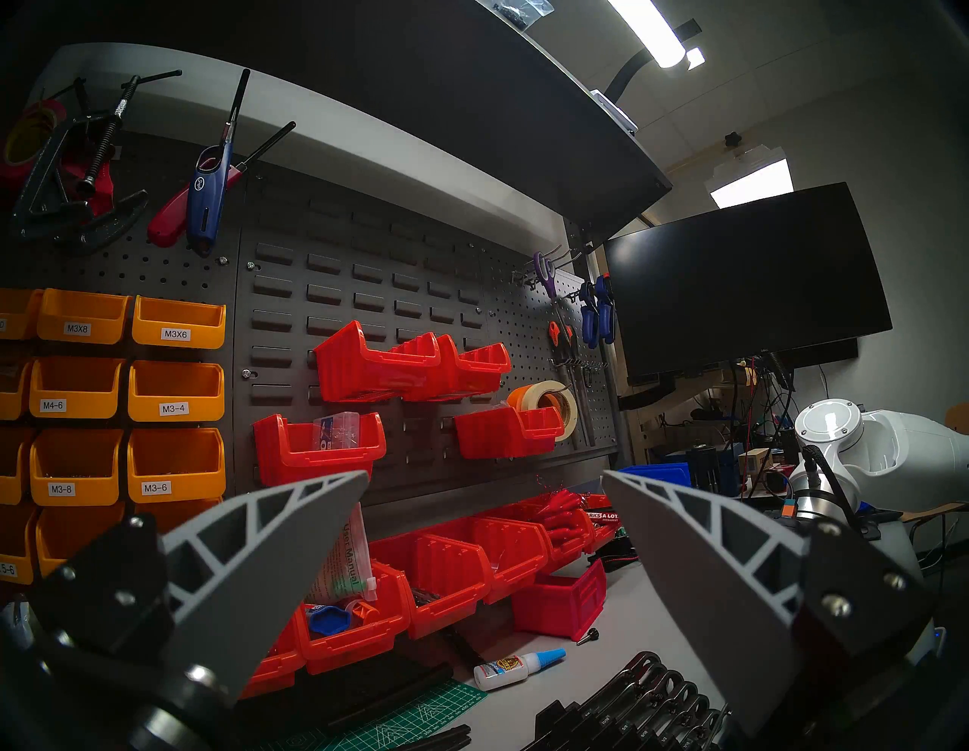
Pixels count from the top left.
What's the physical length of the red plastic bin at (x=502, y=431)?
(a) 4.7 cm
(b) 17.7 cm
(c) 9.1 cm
(b)
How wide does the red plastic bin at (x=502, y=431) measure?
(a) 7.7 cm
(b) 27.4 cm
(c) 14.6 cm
(a)
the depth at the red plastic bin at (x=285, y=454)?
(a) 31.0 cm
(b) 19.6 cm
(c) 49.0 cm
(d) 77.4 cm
(a)
